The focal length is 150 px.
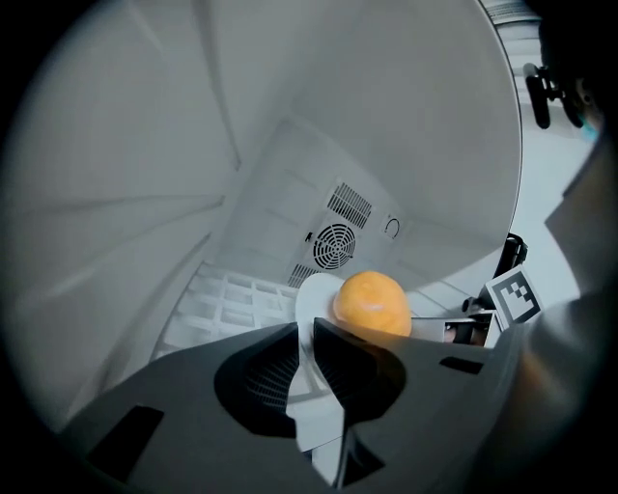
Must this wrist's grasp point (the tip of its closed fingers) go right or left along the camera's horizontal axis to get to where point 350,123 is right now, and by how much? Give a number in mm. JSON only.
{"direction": "right", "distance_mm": 38}

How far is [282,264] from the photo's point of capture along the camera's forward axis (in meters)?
0.221

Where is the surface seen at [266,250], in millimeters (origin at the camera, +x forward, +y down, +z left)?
(204, 5, 61)

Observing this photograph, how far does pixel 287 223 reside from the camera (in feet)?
0.662

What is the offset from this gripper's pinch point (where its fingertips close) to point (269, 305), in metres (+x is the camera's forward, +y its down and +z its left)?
(0.043, 0.012, 0.052)

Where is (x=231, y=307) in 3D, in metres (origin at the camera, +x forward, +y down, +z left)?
(0.120, 0.056, 0.073)

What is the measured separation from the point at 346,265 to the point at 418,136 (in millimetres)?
221

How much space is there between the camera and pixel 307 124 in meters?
0.160

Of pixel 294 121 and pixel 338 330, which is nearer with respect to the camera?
pixel 338 330

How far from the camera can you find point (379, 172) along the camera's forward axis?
0.206m

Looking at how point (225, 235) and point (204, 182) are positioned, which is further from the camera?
point (225, 235)

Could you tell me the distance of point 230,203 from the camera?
15.7cm

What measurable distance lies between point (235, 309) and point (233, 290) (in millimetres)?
29

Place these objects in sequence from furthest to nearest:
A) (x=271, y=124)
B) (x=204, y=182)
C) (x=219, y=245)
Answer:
(x=219, y=245) → (x=271, y=124) → (x=204, y=182)

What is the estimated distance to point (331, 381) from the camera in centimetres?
8.1

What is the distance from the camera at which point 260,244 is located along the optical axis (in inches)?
7.78

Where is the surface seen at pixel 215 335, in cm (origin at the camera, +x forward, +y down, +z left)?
(8.4, 6.3, 6.7)

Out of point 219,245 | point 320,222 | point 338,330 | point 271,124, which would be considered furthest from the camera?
point 320,222

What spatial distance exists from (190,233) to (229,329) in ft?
0.252

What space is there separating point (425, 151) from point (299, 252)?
0.206 meters

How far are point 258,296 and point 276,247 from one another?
7.6cm

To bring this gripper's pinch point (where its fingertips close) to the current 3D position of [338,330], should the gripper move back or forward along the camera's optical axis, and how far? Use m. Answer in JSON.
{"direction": "back", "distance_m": 0.022}

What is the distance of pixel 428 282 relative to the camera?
0.762 ft

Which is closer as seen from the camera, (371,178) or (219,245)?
(219,245)

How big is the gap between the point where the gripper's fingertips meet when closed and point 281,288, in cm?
10.4

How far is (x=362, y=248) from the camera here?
271 millimetres

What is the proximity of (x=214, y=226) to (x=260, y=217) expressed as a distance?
58 millimetres
